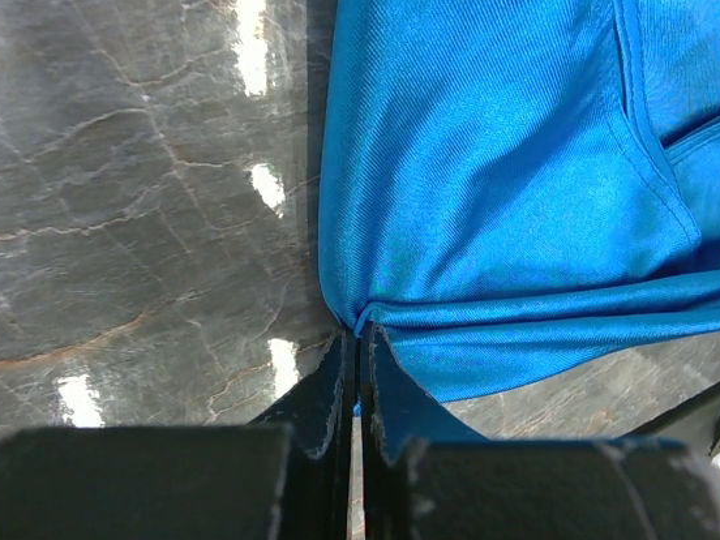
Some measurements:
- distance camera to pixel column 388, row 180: 130 mm
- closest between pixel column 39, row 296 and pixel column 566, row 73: pixel column 39, row 296
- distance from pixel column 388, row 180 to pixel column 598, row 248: 100 mm
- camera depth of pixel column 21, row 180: 92 mm
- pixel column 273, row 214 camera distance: 121 mm
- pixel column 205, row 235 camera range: 115 mm
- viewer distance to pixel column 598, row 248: 186 mm
